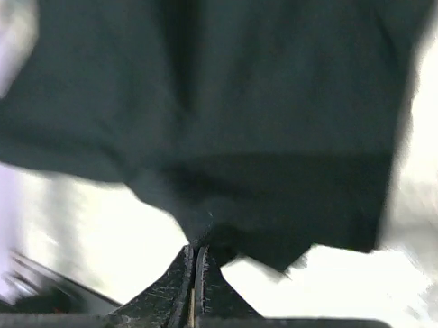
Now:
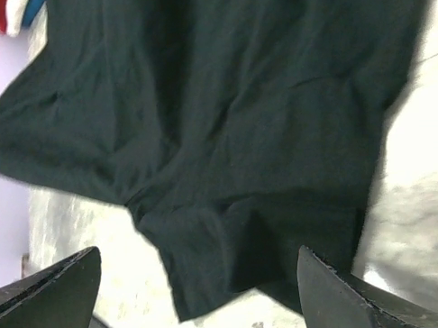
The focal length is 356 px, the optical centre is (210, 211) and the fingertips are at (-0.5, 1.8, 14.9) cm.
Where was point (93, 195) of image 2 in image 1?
[95, 172]
